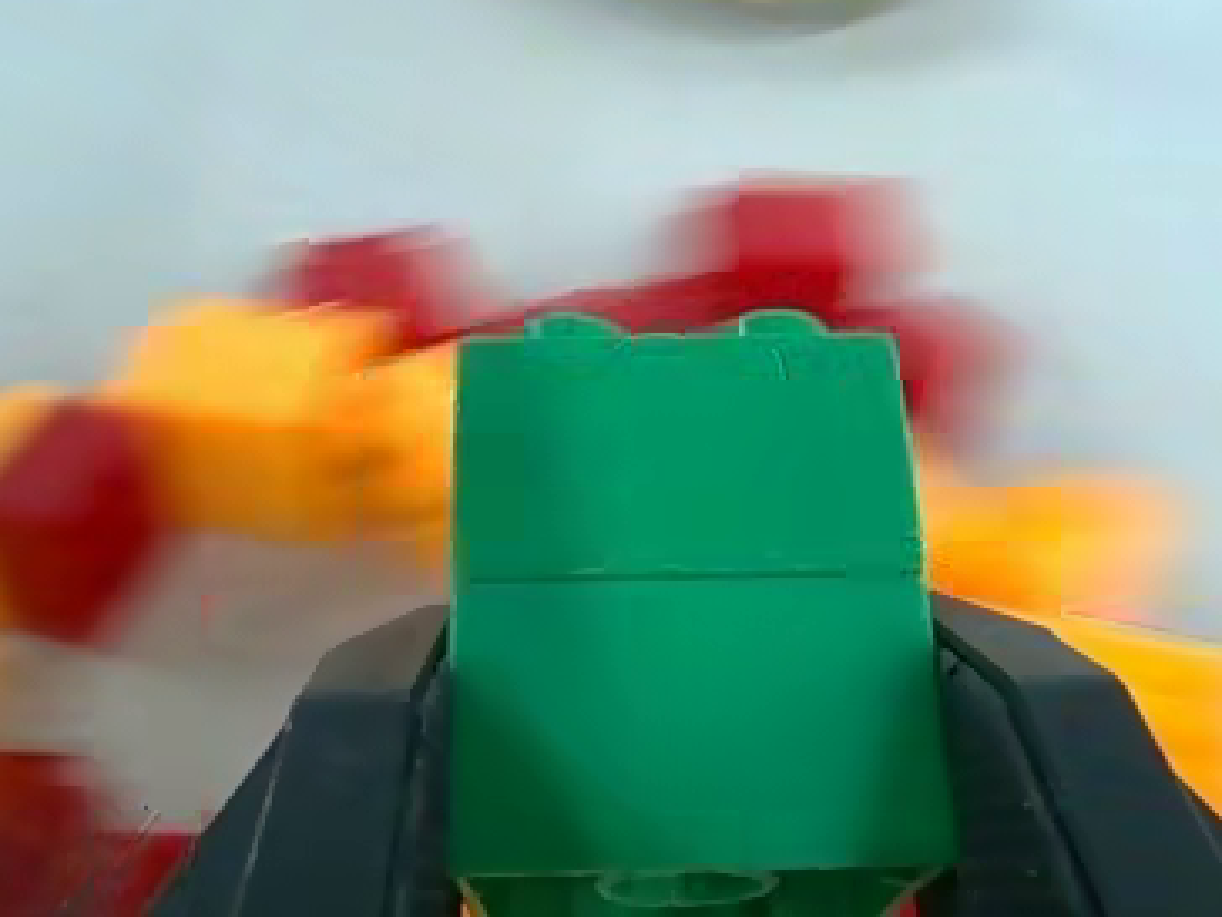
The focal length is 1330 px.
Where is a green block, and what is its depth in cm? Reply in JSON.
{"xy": [693, 646], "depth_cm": 8.8}
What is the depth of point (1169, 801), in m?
0.07
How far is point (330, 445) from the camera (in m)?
0.21
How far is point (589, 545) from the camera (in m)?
0.09
